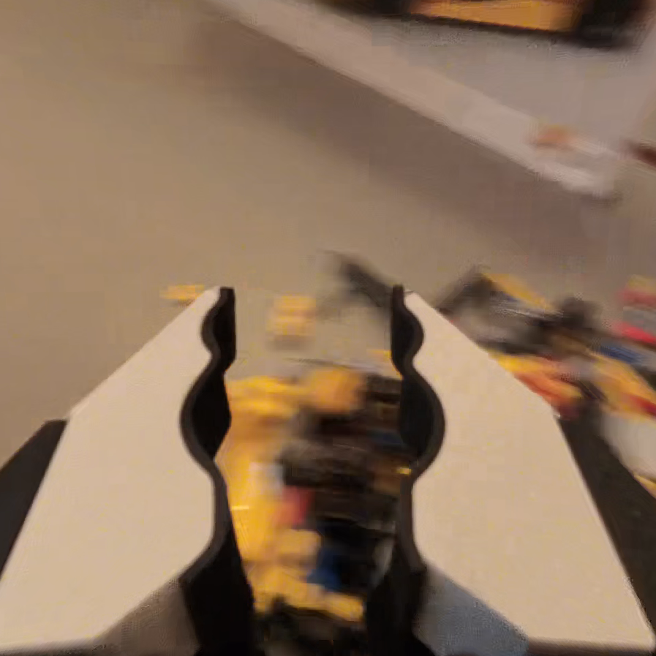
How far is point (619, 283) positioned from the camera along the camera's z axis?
324mm

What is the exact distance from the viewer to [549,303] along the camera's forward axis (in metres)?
0.305

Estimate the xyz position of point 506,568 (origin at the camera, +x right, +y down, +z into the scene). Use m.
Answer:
(0.021, 0.029, 0.069)

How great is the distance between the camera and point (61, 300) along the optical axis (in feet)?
0.817

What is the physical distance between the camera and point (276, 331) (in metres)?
0.262

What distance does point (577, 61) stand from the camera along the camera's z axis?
0.322 m

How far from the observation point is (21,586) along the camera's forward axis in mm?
66

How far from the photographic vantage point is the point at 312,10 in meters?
0.362

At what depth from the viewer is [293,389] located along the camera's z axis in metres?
0.235

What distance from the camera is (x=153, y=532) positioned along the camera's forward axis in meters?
0.073
